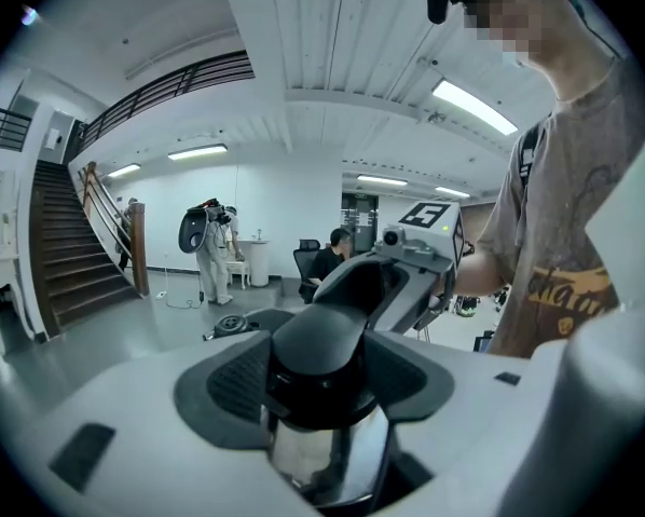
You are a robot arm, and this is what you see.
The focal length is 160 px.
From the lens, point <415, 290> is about 13 cm away.
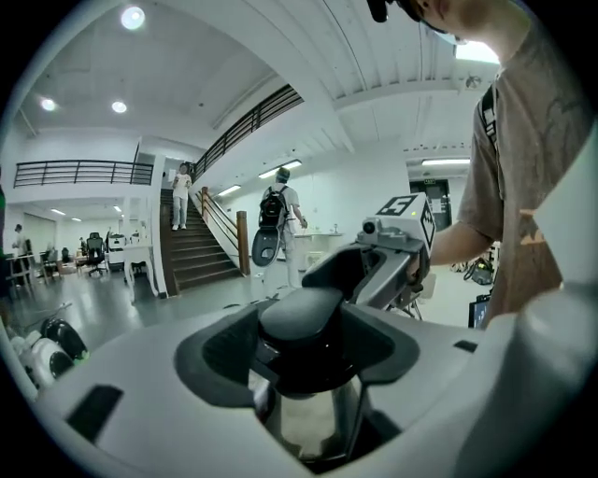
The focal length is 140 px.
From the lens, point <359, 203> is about 259 cm away.
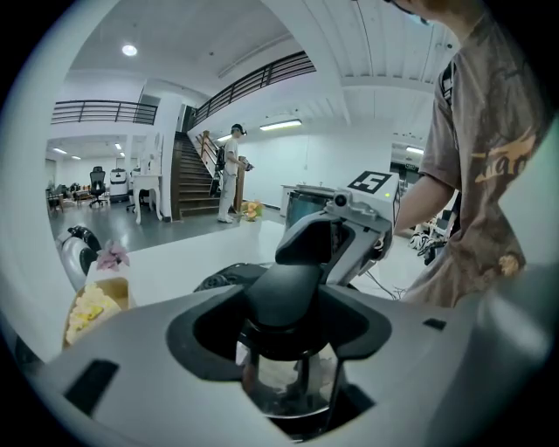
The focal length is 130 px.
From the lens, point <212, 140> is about 421 cm away.
